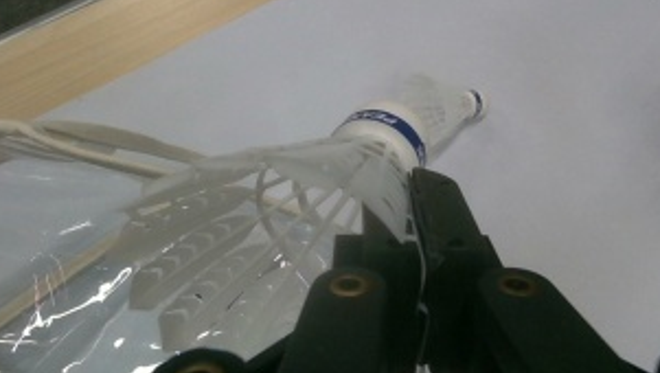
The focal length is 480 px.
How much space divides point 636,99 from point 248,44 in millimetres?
397

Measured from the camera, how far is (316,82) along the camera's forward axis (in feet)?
1.43

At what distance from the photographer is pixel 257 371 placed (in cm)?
6.3

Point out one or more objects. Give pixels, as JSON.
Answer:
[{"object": "shuttlecock", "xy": [378, 150]}]

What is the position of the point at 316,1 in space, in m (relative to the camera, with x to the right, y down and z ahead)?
(-0.012, -0.184, 0.471)

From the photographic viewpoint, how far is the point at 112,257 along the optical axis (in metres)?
0.36

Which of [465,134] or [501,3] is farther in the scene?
[501,3]

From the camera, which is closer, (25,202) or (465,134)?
(25,202)

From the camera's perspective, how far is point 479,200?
16.14 inches

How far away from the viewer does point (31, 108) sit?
408mm

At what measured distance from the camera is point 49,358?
0.33 meters

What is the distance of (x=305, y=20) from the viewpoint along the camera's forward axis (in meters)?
0.46

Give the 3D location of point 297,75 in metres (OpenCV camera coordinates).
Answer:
(-0.029, -0.101, 0.437)

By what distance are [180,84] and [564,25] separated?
1.320 ft

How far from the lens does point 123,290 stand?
1.161 feet

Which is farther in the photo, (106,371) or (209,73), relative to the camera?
(209,73)

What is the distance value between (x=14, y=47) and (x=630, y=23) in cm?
62.5

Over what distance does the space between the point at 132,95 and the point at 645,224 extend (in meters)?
0.47
